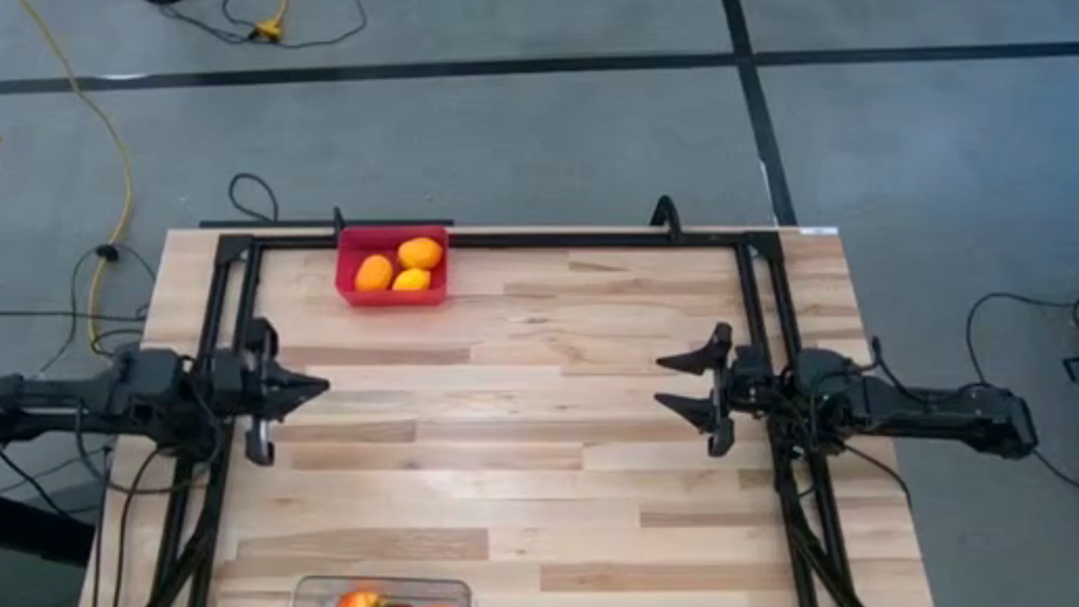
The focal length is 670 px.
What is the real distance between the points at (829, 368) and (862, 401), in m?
0.106
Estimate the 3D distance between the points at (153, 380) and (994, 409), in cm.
103.0
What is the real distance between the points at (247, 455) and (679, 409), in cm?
54.8
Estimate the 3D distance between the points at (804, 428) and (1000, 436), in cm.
24.4
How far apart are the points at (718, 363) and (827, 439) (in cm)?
18.0
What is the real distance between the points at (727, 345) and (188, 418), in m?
0.709
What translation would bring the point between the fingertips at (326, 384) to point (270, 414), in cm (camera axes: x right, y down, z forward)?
-6.2, 3.4, -3.2
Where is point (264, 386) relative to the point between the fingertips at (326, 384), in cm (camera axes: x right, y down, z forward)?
-7.9, 0.2, -0.4
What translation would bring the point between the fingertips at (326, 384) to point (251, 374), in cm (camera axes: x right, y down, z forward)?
-9.3, -1.4, -0.9
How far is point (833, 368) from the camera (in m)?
0.795
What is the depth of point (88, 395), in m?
0.832
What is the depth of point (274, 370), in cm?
83.3
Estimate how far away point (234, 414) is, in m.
0.830
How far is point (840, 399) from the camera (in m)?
0.837
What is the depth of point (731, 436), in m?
0.825
